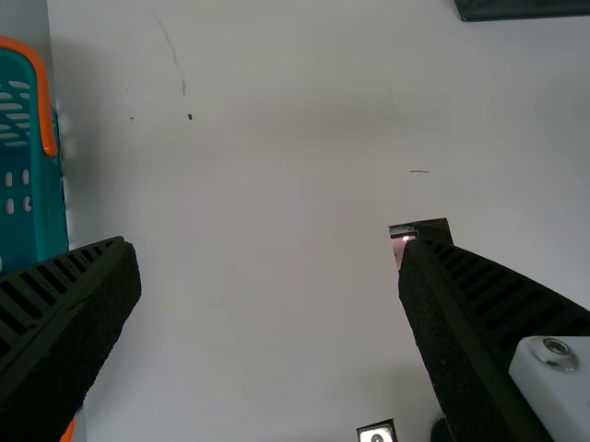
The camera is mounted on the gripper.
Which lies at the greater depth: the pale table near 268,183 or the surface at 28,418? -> pale table near 268,183
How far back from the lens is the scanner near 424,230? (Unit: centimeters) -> 39
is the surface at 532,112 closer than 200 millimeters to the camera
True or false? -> false
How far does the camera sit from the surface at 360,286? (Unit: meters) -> 0.37
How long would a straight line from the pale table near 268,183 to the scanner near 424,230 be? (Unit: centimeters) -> 18
